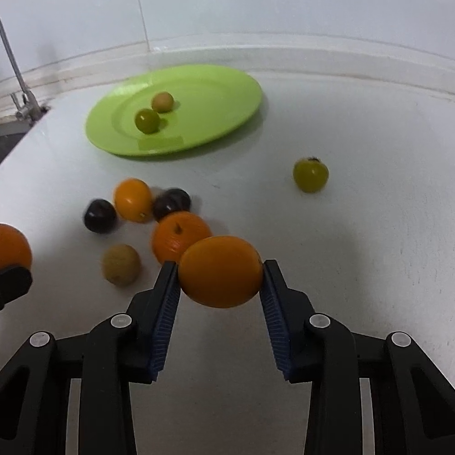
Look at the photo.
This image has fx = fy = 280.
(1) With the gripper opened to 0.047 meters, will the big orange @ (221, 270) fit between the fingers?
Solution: yes
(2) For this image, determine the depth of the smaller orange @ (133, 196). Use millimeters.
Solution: 208 millimeters
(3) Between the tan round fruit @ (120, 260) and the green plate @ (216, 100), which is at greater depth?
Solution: the green plate
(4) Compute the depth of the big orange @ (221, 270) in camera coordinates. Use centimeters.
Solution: 10.3 centimeters
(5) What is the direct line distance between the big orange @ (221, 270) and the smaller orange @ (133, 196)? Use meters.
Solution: 0.127 meters
